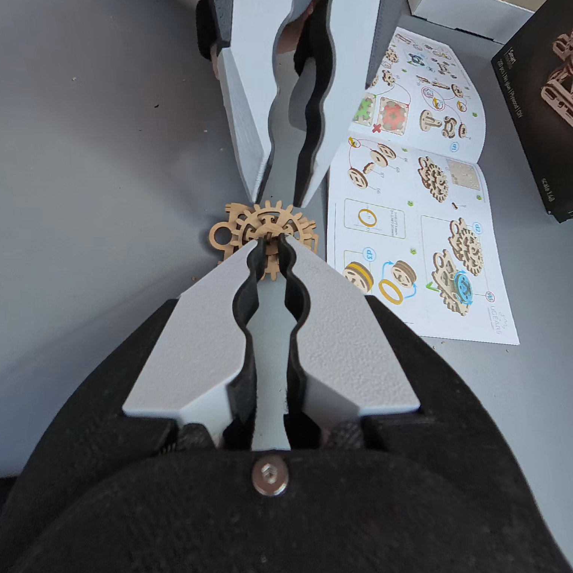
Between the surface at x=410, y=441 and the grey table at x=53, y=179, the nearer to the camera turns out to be the surface at x=410, y=441.
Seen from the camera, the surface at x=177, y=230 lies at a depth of 17 centimetres.
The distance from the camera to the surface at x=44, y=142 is 16 centimetres.
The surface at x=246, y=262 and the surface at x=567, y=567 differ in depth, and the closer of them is the surface at x=567, y=567.
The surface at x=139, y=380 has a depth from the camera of 7 centimetres.
